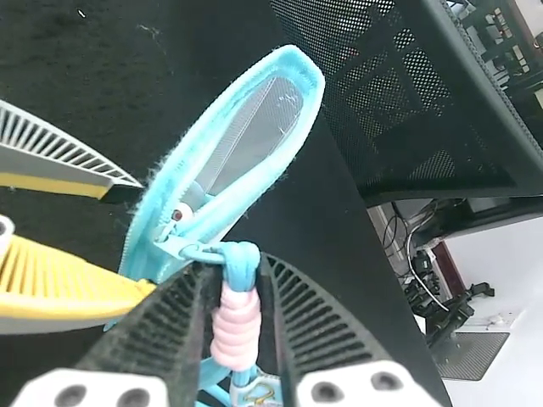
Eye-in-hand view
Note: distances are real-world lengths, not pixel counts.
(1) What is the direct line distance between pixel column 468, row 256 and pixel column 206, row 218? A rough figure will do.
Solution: 149 cm.
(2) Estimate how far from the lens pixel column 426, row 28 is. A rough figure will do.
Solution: 40 cm.
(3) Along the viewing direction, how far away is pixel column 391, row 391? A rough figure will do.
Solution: 8 cm.
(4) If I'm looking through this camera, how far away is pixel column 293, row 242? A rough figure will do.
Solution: 42 cm.
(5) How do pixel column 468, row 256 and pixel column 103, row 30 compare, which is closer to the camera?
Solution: Pixel column 103, row 30.
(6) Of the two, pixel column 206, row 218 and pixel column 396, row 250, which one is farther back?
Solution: Pixel column 396, row 250.
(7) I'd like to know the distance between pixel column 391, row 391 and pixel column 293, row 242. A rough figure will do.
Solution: 34 cm.
